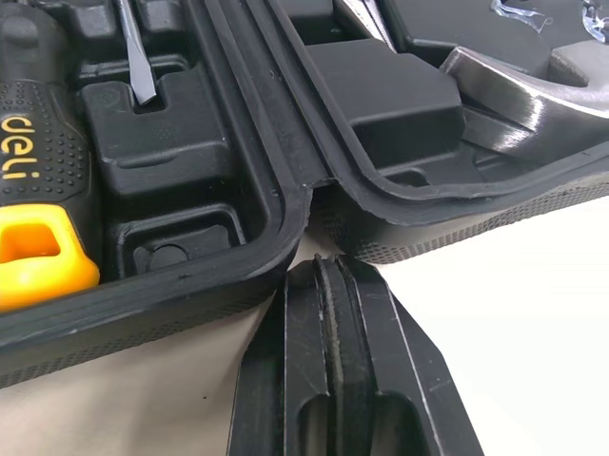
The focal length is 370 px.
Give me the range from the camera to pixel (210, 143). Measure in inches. Measured from the camera, pixel (210, 143) is 3.5 in away.
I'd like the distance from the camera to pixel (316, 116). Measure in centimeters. From the viewpoint of this photo, pixel (316, 116) is 8.5 cm away.
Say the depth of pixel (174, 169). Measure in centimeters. Seen from the camera, pixel (174, 169) lies at a depth of 8.7 cm.
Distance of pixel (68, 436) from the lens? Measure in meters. Relative to the camera, pixel (68, 436) sits at a depth of 0.078 m.
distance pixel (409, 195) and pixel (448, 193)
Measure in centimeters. The distance from pixel (409, 195) to pixel (448, 193) is 1.0 cm.
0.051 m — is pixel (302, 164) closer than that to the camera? no
